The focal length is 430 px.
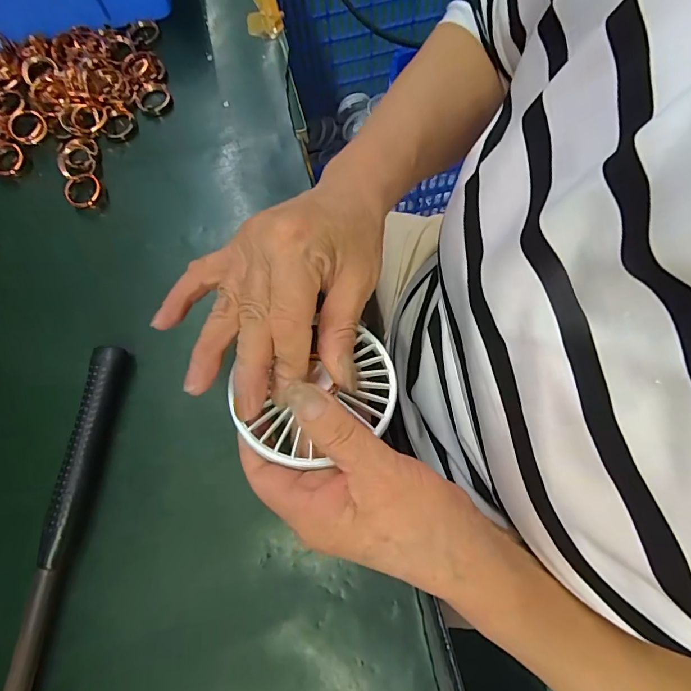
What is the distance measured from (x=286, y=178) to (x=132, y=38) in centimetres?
18.3

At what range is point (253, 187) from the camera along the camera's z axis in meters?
0.326

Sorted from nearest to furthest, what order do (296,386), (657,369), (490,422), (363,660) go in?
(657,369) → (296,386) → (490,422) → (363,660)

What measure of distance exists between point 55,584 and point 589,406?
0.985 feet

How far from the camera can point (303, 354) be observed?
207 mm

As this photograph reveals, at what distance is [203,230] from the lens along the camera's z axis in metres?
0.319

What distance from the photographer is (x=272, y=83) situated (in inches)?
13.66

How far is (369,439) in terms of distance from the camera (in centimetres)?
18.7

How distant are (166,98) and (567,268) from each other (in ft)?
1.093

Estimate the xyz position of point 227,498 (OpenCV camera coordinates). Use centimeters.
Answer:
(-7.7, 10.0, 28.1)

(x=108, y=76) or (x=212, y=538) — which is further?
(x=108, y=76)

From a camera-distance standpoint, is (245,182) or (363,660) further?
(245,182)

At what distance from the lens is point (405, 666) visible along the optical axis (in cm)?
24.6

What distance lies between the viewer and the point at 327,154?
45.08 inches

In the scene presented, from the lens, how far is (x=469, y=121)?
0.294 m

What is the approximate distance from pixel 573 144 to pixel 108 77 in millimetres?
347

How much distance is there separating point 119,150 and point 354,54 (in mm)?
881

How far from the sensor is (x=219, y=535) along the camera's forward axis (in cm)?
27.2

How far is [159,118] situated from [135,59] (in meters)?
0.050

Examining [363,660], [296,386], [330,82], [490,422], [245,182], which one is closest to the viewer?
[296,386]

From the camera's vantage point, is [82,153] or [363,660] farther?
[82,153]

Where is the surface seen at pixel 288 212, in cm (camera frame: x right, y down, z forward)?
(-2.7, -6.4, 20.5)

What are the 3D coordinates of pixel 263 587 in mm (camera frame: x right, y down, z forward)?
(-49, 146, 259)
